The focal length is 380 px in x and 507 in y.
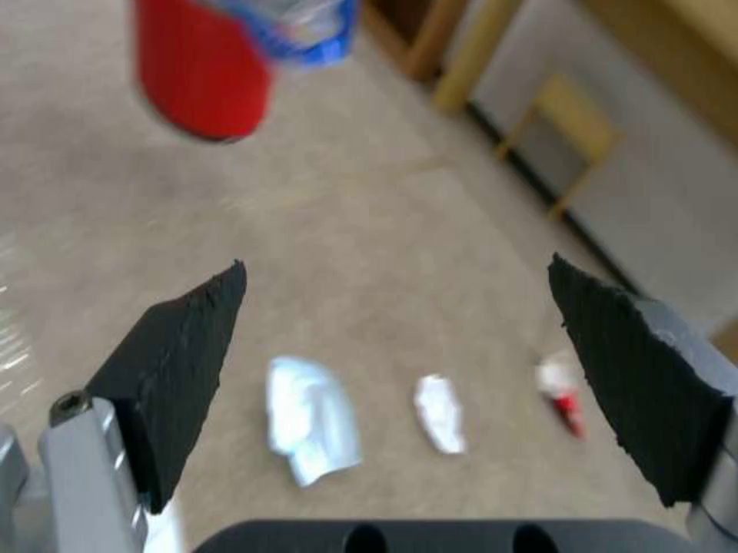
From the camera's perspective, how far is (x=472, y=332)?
84.4cm

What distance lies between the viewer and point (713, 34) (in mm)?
1210

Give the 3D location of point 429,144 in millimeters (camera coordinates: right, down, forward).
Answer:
(215, -363, 1366)

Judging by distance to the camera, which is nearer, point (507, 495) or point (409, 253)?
point (507, 495)

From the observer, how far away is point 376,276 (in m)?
0.757

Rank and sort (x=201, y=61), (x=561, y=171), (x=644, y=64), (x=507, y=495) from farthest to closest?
1. (x=561, y=171)
2. (x=644, y=64)
3. (x=507, y=495)
4. (x=201, y=61)

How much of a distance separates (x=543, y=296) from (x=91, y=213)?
1.149m

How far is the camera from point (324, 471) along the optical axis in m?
0.466

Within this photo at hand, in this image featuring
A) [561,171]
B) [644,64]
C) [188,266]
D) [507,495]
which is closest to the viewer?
[188,266]

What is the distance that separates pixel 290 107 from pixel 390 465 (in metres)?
0.706

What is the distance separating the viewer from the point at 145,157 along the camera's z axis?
59.1cm

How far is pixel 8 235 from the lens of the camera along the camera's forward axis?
1.370ft

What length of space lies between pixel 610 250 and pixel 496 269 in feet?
3.470

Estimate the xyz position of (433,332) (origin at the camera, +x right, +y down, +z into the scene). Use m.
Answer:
(0.128, 0.085, 0.762)

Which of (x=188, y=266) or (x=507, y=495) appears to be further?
(x=507, y=495)

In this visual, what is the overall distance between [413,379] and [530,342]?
46.0 cm

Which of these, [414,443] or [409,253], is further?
[409,253]

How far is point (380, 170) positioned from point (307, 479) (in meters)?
0.714

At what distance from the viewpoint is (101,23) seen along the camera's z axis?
2.323 ft

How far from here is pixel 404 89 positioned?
1570 mm

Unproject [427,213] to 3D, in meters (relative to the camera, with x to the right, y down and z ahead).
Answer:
(0.158, -0.132, 1.043)

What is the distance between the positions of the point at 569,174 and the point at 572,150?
0.085 meters

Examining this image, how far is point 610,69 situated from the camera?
66.47 inches
